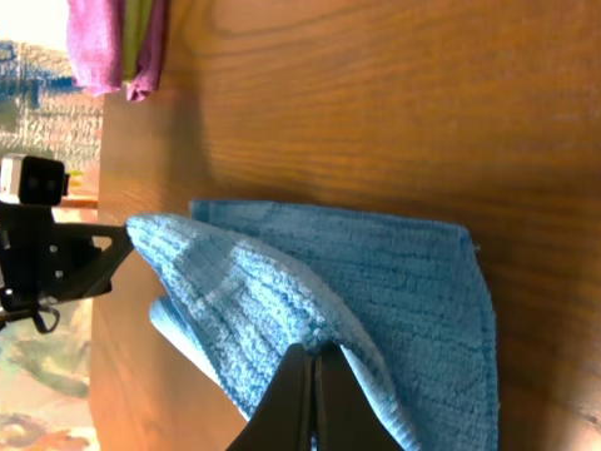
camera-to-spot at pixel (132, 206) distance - 595 mm
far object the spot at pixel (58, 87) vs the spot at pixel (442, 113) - The spot at pixel (58, 87)
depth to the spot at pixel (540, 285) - 122 mm
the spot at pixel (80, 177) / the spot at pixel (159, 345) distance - 814 mm
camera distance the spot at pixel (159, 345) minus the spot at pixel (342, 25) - 258 mm
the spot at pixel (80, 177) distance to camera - 1099 mm
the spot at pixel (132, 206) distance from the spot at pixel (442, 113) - 534 mm
